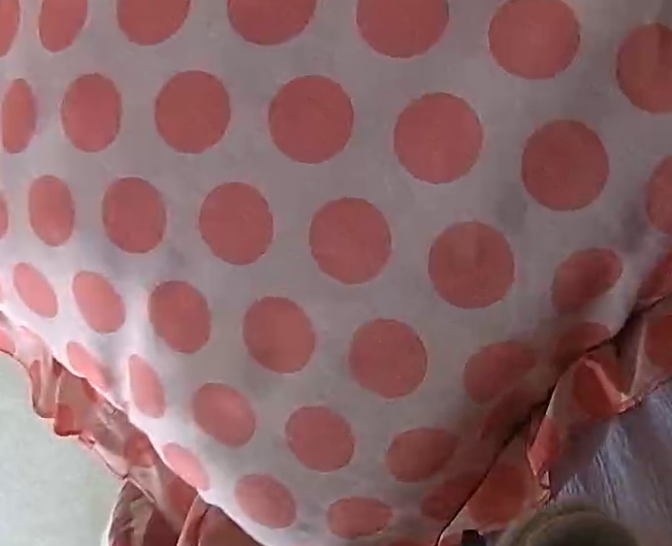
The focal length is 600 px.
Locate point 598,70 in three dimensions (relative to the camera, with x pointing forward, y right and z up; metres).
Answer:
(0.165, 0.076, 0.066)

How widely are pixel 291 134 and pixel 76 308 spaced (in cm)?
12.2

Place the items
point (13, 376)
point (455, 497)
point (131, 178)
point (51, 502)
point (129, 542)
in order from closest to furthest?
point (131, 178)
point (455, 497)
point (129, 542)
point (13, 376)
point (51, 502)

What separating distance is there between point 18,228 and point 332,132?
0.14 meters

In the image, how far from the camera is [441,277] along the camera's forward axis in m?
0.19

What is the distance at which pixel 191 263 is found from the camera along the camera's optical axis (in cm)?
21.6

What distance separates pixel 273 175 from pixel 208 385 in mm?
86

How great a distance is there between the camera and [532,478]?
225 millimetres

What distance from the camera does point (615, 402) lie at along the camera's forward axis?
20.5 cm

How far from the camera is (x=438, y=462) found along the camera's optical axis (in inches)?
8.63

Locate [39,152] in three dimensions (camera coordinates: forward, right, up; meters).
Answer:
(0.216, -0.121, 0.052)

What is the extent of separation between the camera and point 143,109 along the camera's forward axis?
7.86 inches

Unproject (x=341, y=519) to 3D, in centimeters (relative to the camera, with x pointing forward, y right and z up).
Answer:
(23.3, -0.1, -10.0)

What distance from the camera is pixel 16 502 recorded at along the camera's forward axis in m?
0.49

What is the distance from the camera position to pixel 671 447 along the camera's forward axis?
6.64 inches

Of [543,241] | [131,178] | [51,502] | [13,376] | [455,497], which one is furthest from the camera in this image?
[51,502]

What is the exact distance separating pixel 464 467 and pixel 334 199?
4.72 inches

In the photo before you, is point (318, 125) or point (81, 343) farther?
point (81, 343)

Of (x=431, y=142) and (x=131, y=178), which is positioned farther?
(x=131, y=178)

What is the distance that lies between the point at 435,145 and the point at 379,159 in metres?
0.02

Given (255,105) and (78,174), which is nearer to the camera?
(255,105)

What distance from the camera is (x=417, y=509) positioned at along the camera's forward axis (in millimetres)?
233

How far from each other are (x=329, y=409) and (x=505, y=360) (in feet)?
0.22
